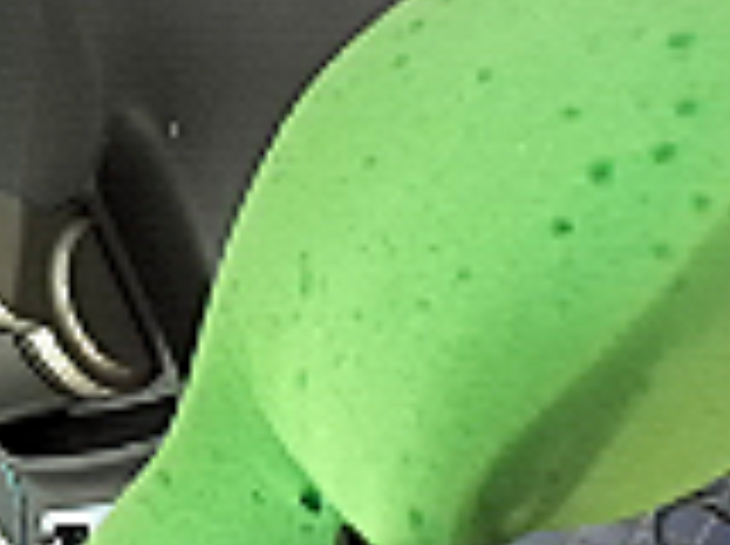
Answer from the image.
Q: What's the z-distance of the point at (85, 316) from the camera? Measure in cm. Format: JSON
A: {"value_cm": 32.4}
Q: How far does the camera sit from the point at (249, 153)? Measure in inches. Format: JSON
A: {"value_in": 14.3}
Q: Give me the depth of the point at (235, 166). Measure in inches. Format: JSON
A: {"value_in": 14.4}
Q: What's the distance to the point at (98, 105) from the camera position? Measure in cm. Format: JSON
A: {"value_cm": 41.6}
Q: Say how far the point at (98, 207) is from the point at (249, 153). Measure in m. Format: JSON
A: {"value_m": 0.098}
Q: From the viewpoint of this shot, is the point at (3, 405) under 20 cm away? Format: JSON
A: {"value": false}
